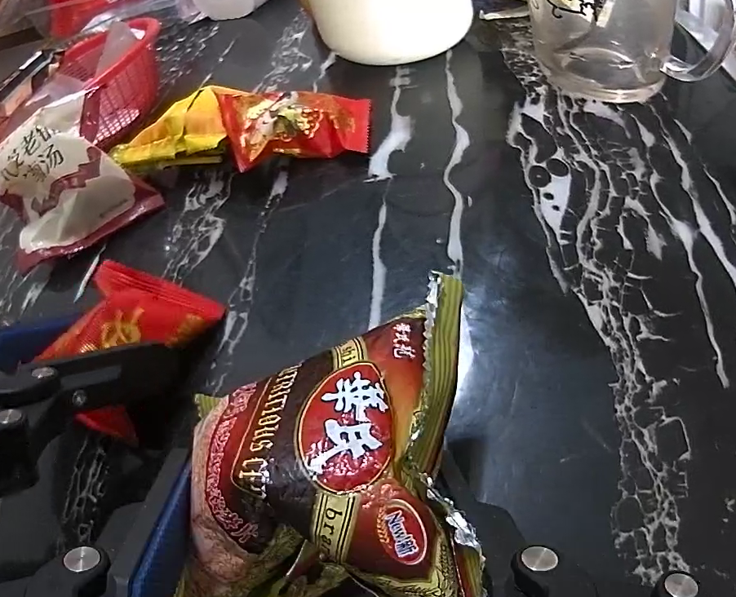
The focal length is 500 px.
the spot at pixel column 82, row 126 distance to camera (cm) = 22.9
Distance (the spot at pixel column 275, row 22, the brown snack bag at pixel column 339, row 449) (cm) = 40.9
the spot at pixel column 275, row 22-the brown snack bag at pixel column 339, row 449 closer to camera = brown snack bag at pixel column 339, row 449
3D dist the spot at pixel column 342, row 120 to the spot at pixel column 507, row 250 (cm) = 10.6
depth reading for the spot at pixel column 222, row 20 (cm) = 43.4
closer: the spot at pixel column 371, row 99 or the spot at pixel column 507, row 250 = spot at pixel column 507, row 250
